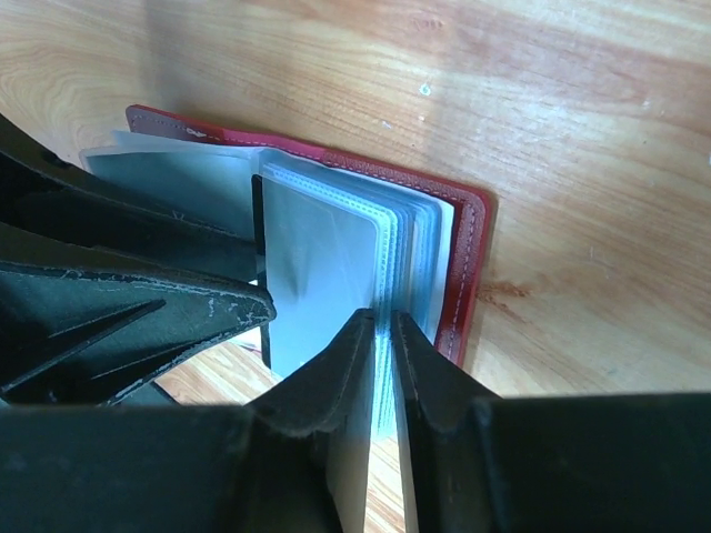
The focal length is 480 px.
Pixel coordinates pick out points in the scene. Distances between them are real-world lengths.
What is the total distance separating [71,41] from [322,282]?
180 millimetres

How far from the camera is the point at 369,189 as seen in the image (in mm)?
142

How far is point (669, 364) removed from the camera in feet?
0.366

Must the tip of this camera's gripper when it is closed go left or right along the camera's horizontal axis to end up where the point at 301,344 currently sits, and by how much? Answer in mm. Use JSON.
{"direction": "left", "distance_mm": 25}

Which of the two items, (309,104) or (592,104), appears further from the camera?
(309,104)

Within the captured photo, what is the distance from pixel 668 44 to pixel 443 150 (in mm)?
56

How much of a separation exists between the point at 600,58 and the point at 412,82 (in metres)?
0.048

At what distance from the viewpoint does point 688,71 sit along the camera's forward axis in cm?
8.8

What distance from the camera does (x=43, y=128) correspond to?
291mm

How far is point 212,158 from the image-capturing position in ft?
0.530

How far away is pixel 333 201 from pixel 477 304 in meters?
0.053

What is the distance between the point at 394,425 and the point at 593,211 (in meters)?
0.102

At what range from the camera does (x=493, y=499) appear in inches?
1.29

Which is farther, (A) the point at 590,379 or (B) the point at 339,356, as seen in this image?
(A) the point at 590,379

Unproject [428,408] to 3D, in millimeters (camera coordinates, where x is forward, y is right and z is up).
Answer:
(73, 11, -22)

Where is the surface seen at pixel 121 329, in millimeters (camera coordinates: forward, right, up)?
(158, -75, -20)

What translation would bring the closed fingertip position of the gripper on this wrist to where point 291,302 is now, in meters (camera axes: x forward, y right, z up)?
(0.027, -0.028, 0.004)

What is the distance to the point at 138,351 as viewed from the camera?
164 millimetres

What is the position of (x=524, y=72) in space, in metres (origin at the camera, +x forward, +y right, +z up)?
(0.107, 0.039, 0.045)

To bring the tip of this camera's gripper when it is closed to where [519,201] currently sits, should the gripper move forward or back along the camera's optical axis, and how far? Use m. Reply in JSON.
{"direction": "back", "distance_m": 0.029}

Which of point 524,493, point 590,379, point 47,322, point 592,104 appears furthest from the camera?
point 47,322

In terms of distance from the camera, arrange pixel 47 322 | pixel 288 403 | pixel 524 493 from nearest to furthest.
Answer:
pixel 524 493 → pixel 288 403 → pixel 47 322

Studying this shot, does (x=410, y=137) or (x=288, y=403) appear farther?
(x=410, y=137)

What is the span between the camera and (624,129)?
0.324ft

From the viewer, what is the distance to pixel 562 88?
103mm

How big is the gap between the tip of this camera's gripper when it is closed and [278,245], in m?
0.044

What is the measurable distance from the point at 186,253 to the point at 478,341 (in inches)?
4.25
